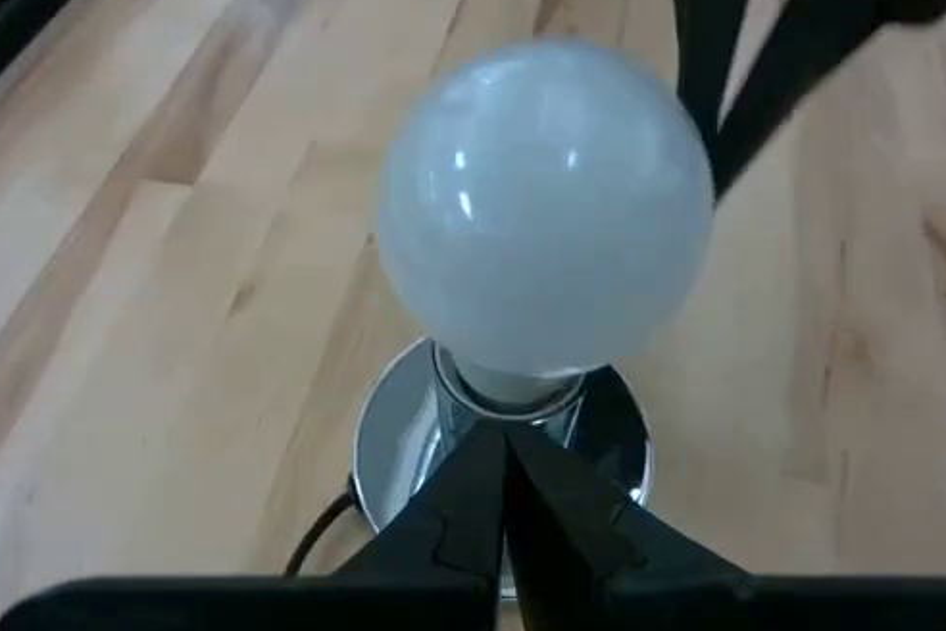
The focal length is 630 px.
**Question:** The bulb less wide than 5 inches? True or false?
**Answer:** True

